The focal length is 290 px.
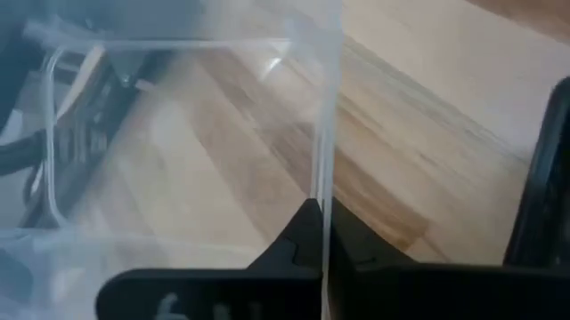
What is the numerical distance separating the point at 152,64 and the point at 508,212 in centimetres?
28.4

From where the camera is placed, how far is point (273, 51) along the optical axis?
8.32 inches

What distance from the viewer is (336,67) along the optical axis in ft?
0.59

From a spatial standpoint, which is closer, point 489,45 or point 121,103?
point 489,45

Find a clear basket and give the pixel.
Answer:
(178,133)

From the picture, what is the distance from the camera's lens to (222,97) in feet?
0.75

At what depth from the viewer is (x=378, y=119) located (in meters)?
0.16

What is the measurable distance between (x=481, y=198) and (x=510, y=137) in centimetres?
2.9

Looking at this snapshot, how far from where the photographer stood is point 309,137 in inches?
7.22

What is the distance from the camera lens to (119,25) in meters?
0.27

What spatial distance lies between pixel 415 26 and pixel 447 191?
0.297 ft

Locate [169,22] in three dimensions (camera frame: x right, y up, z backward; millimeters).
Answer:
(-107, 127, -262)

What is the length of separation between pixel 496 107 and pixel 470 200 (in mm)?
44

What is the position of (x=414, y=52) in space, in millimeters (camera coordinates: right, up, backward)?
(68, 58, -154)

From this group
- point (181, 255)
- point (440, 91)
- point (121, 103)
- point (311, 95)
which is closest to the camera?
point (440, 91)

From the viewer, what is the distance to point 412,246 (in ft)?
0.46

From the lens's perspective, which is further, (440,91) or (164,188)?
(164,188)

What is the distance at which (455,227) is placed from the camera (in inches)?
5.11
